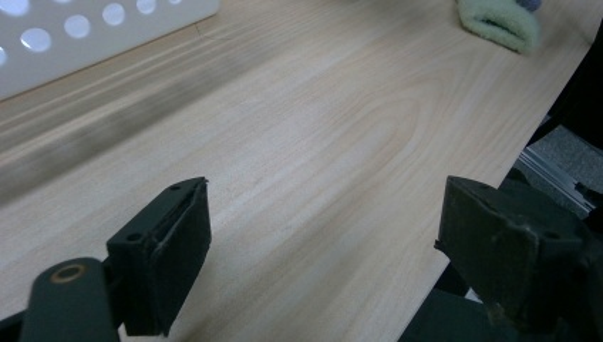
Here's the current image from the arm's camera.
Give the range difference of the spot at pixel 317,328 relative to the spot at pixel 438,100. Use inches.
Looks like -2.9 in.

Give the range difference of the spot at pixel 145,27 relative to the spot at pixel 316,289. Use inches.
Looks like 1.1 in.

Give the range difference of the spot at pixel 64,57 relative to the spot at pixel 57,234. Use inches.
Looks like 0.8 in.

